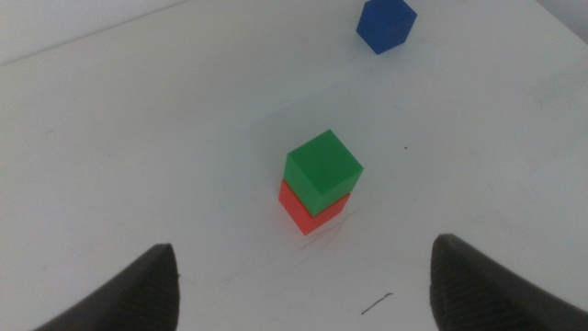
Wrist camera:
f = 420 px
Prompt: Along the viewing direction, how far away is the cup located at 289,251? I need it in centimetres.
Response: not in frame

Prompt: At which pixel can you see a small dark scratch, and how far away, in centimetres?
Response: 376,302, 40.4 cm

